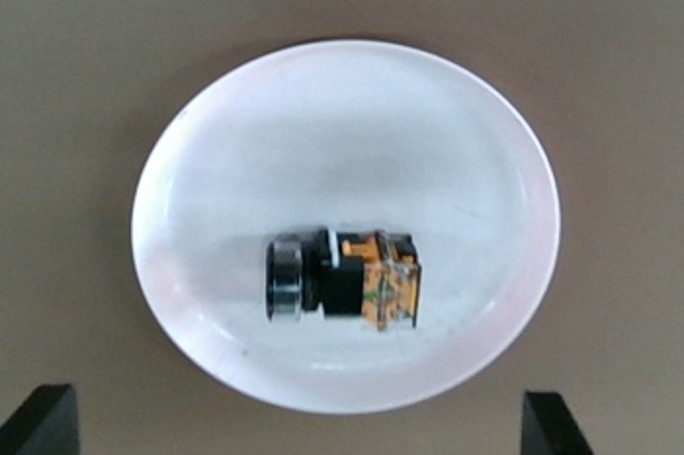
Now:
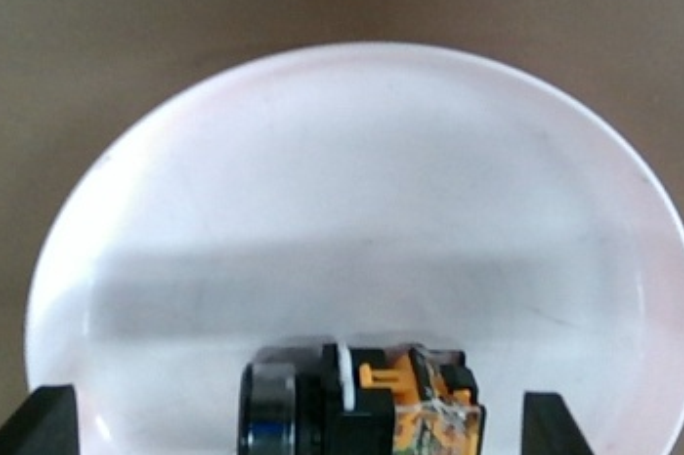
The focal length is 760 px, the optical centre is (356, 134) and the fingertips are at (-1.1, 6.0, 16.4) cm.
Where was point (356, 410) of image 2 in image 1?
[340, 267]
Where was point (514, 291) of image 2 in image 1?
[444, 196]
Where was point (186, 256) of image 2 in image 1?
[229, 174]
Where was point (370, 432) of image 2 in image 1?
[349, 281]
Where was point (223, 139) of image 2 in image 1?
[252, 99]
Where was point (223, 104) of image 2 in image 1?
[252, 78]
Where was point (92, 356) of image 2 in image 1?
[170, 241]
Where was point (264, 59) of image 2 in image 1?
[277, 51]
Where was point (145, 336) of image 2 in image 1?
[203, 226]
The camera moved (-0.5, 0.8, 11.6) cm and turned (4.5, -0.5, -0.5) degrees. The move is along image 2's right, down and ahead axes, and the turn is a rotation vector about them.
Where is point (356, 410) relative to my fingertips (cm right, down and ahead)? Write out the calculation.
In image 1: (340, 267)
Lens distortion: small
With the camera's turn undone = (340, 267) rotated by (-4.5, 0.5, 0.5) degrees = (345, 329)
Parallax in y = 329 - 410 = -81 px
Pixels from centre = 329 - 134 = 195 px
Depth = (focal length * move down - pixels from centre * move ahead) / parallax = (760 * 0.8 - 195 * 11.6) / (-81) = (608 - 2262) / (-81) = -1654 / (-81) = 20.4 cm
Right of the camera = (x - centre x) * depth / focal length = (356 - 356) * 20.4 / 760 = 0.0 cm
Down from the camera = (y - centre y) * depth / focal length = (410 - 134) * 20.4 / 760 = 7.4 cm
Offset = (right, down, depth) - fingertips = (0.0, 7.4, 20.4) - (-1.1, 6.0, 16.4) = (1.1, 1.4, 4.0) cm
Would closing now pinch that exact spot? no
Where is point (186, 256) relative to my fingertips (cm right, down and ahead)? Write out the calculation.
In image 1: (229, 174)
Lens distortion: small
With the camera's turn undone = (229, 174) rotated by (-4.5, 0.5, 0.5) degrees = (234, 233)
Parallax in x = 234 - 186 = 48 px
Pixels from centre = 234 - 356 = -122 px
Depth = (focal length * move right - pixels from centre * move ahead) / parallax = (760 * (-0.5) - (-122) * 11.6) / 48 = (-380 - (-1415.2)) / 48 = 1035.2 / 48 = 21.6 cm
Right of the camera = (x - centre x) * depth / focal length = (186 - 356) * 21.6 / 760 = -4.8 cm
Down from the camera = (y - centre y) * depth / focal length = (256 - 134) * 21.6 / 760 = 3.5 cm
Offset = (right, down, depth) - fingertips = (-4.8, 3.5, 21.6) - (-1.1, 6.0, 16.4) = (-3.7, -2.5, 5.2) cm
Would closing now pinch that exact spot? no
